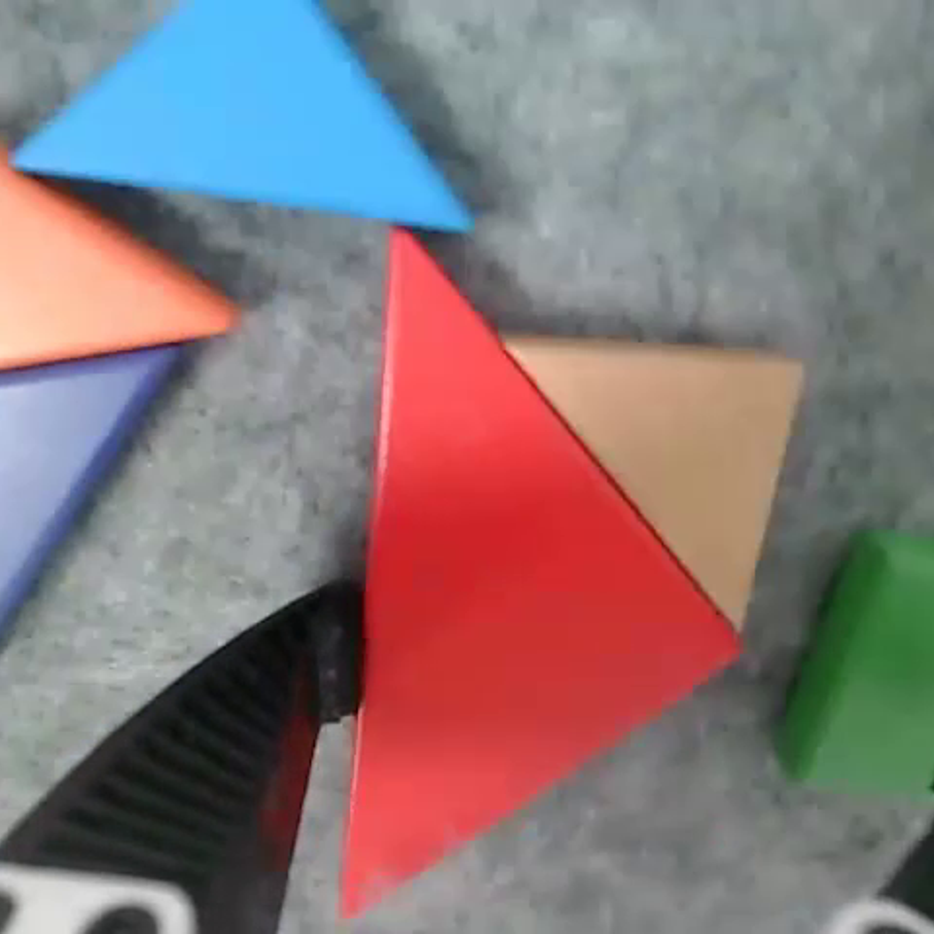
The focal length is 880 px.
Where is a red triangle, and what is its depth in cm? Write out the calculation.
Location: (536, 627)
Opposite edges: (368, 572), (704, 598)
Size in pixels = √((704 − 368)² + (598 − 572)²) = 337 px
Physical size ≈ 4.1 cm
Distance = focal length × physical size ÷ size in pixels = 880 × 4.1 ÷ 337 = 10.7 cm
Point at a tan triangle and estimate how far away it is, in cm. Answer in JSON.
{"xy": [687, 427], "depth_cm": 10.1}
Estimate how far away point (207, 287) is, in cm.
10.0
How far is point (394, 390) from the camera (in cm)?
9.7
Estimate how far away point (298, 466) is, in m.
0.109
